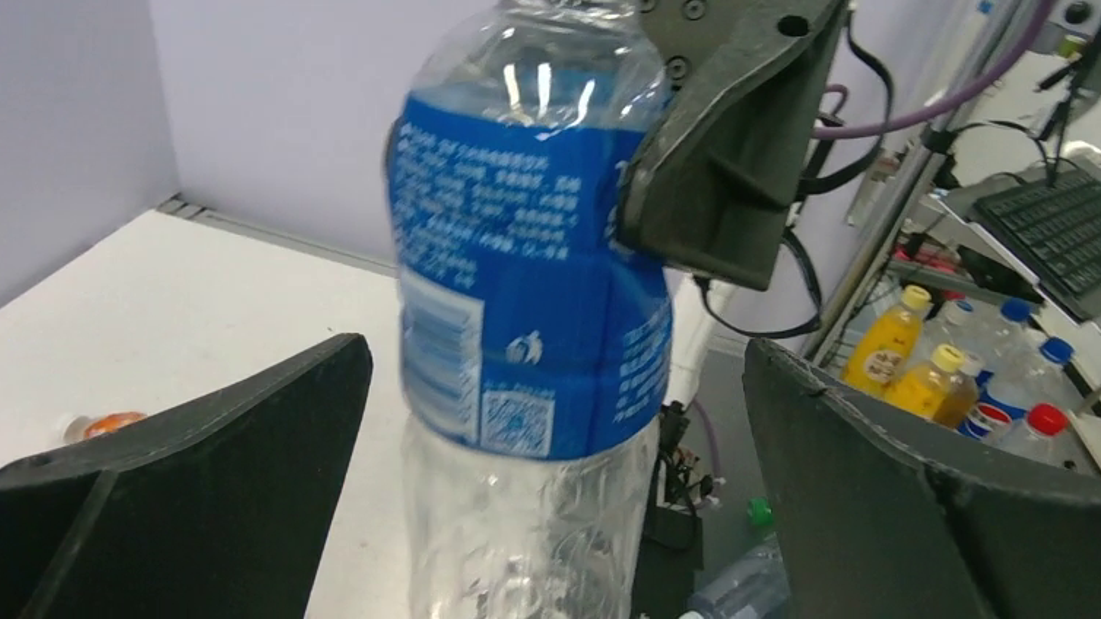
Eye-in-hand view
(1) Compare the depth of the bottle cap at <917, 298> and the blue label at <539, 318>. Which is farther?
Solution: the bottle cap
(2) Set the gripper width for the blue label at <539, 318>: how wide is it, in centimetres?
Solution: 4.8cm
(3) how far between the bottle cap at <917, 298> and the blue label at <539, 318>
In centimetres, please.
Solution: 82.1cm
